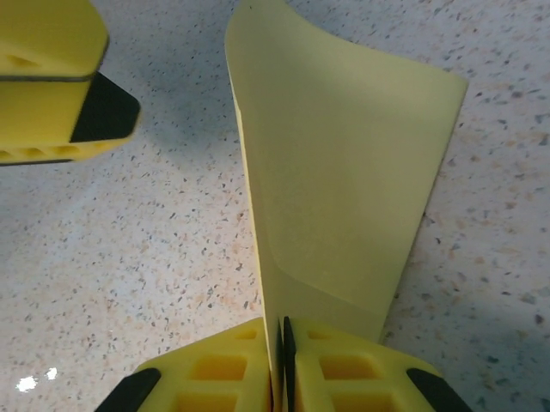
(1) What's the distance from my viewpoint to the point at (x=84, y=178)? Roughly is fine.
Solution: Maybe 10 inches.
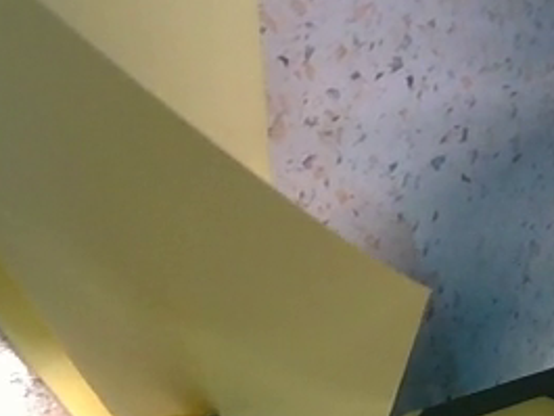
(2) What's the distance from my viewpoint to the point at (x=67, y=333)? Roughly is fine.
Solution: Maybe 4 inches.
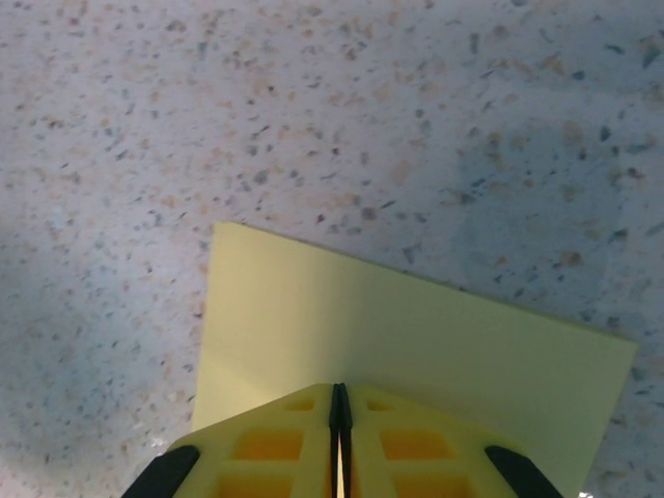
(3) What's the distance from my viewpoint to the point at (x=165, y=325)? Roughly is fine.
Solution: Maybe 5 inches.
